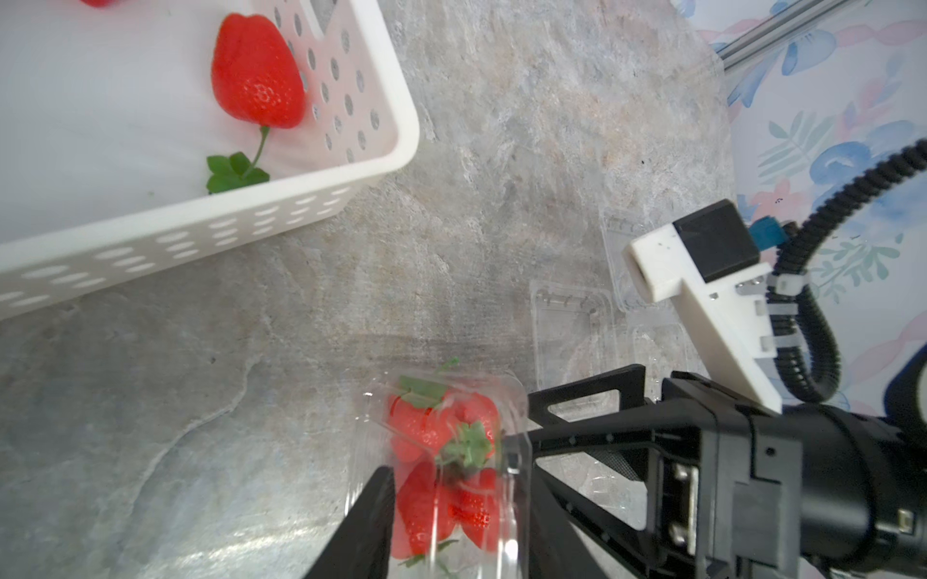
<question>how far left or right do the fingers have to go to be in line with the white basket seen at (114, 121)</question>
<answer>left: 14.9 centimeters</answer>
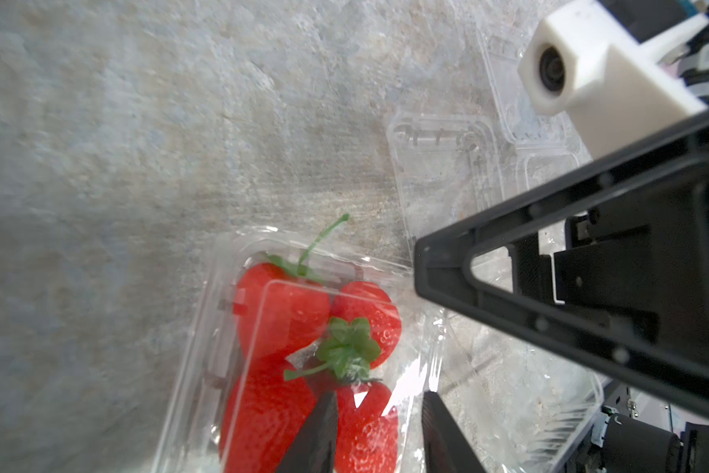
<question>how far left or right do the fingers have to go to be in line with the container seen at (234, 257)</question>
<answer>left: 6.8 centimeters</answer>
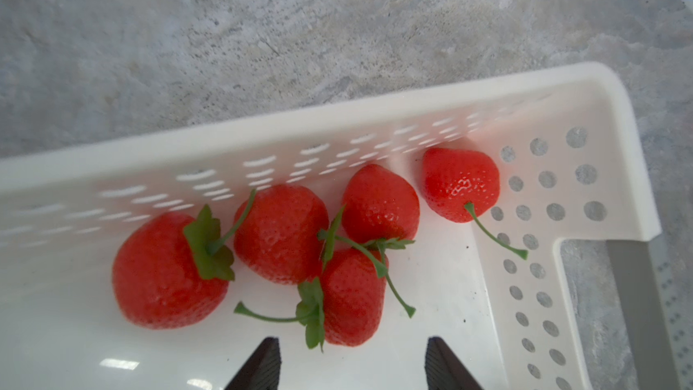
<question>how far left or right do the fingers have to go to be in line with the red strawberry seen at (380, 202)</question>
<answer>right: 1.2 centimeters</answer>
